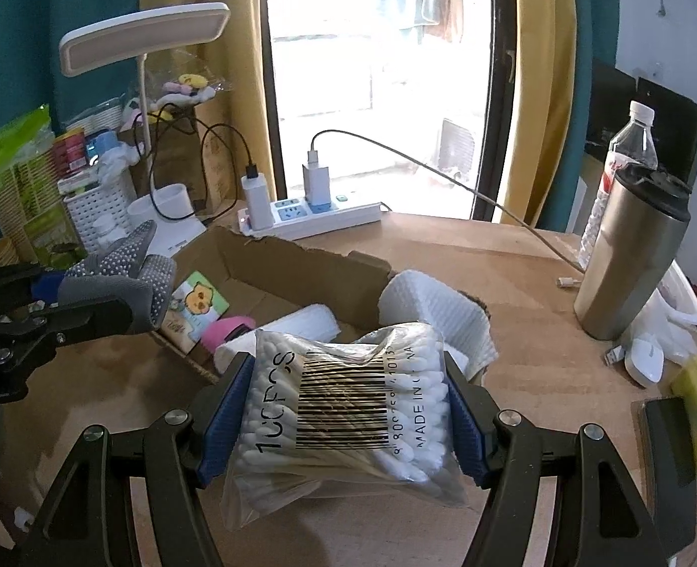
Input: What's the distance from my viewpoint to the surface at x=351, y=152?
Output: Approximately 1964 millimeters
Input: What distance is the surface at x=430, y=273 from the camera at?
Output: Approximately 328 millimeters
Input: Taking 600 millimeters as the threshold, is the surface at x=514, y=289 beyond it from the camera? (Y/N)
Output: N
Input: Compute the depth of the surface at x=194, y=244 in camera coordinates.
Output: Approximately 266 millimeters
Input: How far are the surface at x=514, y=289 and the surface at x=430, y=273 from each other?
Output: Approximately 96 millimeters
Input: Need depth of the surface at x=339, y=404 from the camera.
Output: Approximately 89 millimeters
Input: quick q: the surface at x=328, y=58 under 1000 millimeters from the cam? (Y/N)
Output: N
